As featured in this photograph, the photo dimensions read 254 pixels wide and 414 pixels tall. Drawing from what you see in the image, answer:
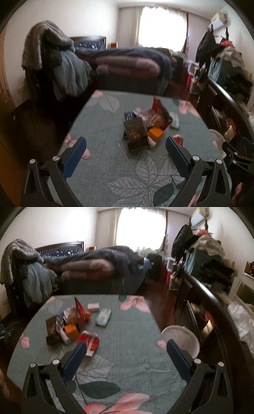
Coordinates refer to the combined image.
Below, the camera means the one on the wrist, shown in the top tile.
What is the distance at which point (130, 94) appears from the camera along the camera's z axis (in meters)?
0.518

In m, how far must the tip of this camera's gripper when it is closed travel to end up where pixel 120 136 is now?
0.169

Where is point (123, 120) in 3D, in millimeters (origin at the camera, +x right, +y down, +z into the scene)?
(-7, 39, 353)

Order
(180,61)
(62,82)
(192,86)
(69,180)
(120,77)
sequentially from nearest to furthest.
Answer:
(69,180) → (62,82) → (120,77) → (192,86) → (180,61)

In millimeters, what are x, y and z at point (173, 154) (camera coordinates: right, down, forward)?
(50, 48, 86)

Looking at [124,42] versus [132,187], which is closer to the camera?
[132,187]

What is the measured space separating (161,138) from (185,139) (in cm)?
9.9

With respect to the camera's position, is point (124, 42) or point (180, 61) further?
point (124, 42)

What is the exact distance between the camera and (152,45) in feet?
8.382

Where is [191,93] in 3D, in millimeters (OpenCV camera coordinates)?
(1545, -361, 1884)

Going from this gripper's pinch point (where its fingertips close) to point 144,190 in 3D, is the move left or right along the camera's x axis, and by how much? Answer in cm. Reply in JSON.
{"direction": "right", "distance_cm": 4.5}

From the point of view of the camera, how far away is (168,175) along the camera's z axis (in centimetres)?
18.8

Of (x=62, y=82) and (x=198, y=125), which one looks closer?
(x=198, y=125)

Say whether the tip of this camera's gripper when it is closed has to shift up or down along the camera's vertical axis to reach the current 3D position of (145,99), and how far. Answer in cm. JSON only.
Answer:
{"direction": "up", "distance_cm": 8.6}

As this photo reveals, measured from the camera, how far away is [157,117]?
28.7 centimetres

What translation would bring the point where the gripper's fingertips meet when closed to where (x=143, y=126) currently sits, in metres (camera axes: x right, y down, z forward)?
(0.048, 0.011, 0.127)

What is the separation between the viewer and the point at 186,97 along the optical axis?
5.672ft

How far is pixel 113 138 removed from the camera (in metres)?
0.282

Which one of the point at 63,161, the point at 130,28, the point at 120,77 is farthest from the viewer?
the point at 130,28

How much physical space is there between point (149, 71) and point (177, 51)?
2.641m

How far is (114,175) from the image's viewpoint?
0.633 feet

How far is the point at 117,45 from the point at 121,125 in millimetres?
3617

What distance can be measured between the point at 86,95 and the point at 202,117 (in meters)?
1.440

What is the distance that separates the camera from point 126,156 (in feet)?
0.780

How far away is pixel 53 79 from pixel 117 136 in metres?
0.579

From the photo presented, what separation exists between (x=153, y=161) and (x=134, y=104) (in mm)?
264

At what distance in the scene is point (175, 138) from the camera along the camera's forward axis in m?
0.238
